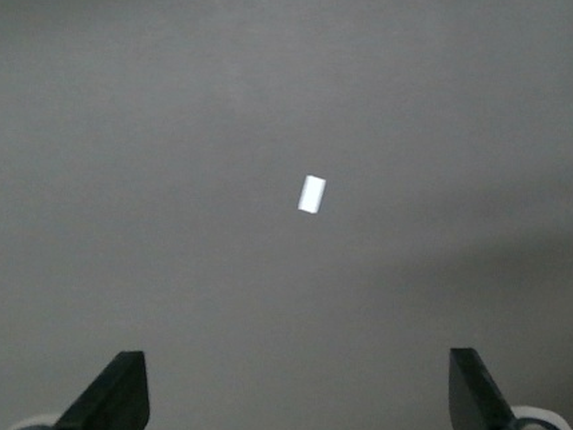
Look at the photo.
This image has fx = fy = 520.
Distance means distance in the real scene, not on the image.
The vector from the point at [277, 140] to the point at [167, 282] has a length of 20.3 cm.
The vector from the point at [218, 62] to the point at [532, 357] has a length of 45.4 cm.
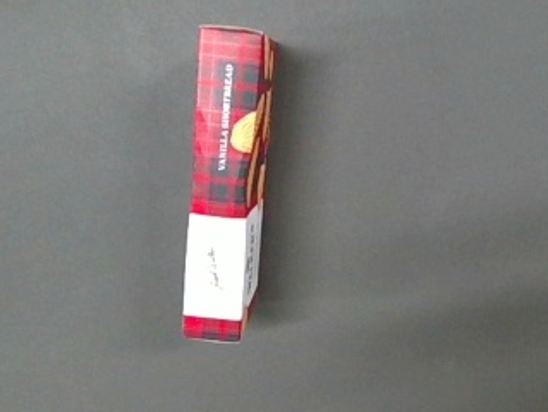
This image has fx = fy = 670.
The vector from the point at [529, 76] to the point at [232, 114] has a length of 24.0 cm.
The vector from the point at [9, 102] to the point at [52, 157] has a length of 5.2 cm.
